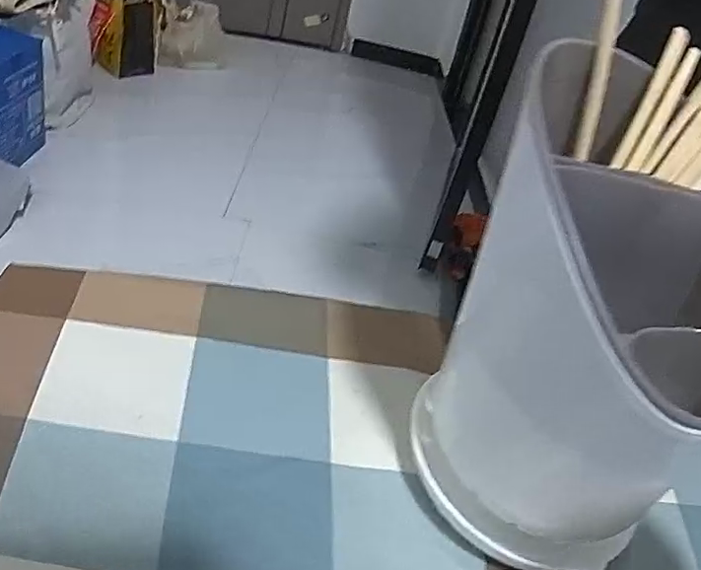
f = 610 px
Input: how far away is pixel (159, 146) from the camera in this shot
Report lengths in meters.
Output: 1.356 meters
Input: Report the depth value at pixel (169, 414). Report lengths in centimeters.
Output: 24.0 centimeters
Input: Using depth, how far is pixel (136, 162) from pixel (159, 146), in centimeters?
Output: 10.3 centimeters
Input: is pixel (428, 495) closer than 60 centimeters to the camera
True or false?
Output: true
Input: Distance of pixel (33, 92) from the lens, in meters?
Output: 1.143 meters
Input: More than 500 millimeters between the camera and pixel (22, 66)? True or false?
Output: true
